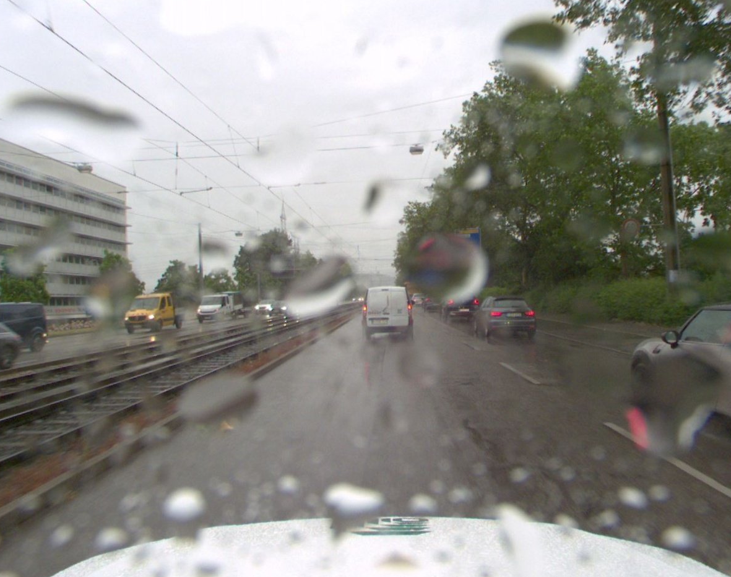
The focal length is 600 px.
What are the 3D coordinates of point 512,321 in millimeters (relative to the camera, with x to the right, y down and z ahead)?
(4792, 1066, 19516)

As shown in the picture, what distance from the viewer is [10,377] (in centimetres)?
1512

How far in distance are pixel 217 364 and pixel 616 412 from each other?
1129 centimetres

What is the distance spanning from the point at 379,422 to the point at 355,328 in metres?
12.3

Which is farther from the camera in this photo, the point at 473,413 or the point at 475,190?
the point at 475,190

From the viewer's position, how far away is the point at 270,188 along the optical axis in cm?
2188

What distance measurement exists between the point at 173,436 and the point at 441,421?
310cm

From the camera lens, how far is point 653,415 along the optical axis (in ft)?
23.8

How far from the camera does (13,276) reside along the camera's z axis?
45.4m

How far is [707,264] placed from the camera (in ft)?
107

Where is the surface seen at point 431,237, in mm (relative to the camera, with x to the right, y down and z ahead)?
(8295, -6358, 75280)

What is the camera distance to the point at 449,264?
6331 cm

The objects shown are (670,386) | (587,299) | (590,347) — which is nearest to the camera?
(670,386)

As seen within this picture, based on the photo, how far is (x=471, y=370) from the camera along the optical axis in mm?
11839

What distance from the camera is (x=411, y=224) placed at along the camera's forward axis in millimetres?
72532

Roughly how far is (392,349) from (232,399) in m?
10.7

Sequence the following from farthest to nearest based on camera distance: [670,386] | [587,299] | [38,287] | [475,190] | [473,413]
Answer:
[38,287], [475,190], [587,299], [473,413], [670,386]

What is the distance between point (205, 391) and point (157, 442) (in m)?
3.66

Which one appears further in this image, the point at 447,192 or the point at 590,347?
the point at 447,192

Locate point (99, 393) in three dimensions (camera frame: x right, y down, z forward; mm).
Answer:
(-4962, 1928, 11274)

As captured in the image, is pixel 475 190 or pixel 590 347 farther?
pixel 475 190

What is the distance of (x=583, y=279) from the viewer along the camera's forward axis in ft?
101

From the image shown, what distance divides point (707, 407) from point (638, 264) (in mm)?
26440
